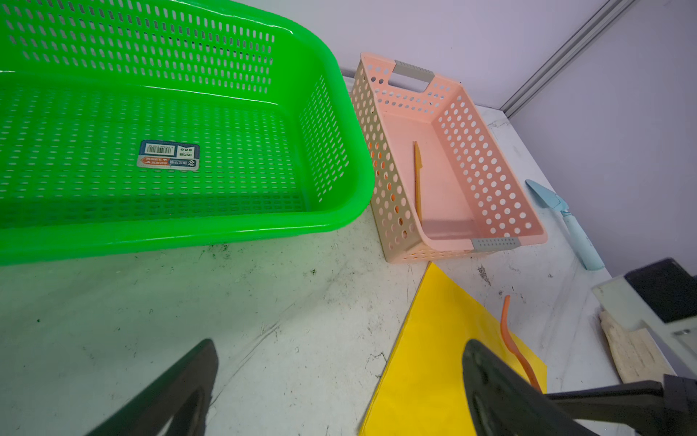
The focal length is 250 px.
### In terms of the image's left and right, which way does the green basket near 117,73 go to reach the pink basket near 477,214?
right

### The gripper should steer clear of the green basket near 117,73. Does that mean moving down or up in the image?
down

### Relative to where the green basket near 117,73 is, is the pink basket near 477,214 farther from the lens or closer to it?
farther

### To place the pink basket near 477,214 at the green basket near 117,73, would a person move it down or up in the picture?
up

